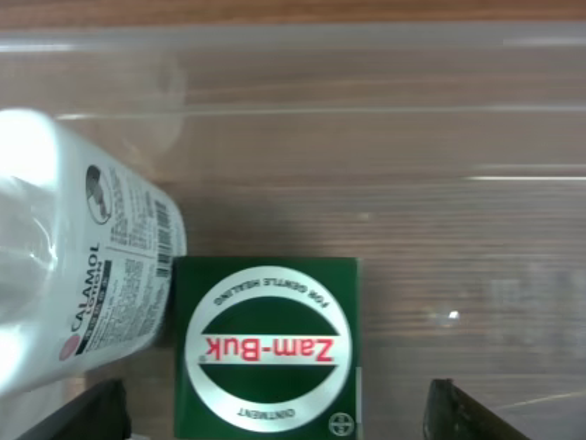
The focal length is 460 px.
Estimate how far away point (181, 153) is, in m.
0.194
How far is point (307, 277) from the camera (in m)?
0.155
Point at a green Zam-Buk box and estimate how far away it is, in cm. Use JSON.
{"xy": [267, 309], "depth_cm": 15.4}
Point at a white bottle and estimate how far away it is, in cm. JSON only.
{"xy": [20, 245], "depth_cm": 8.2}
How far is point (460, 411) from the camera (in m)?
0.078
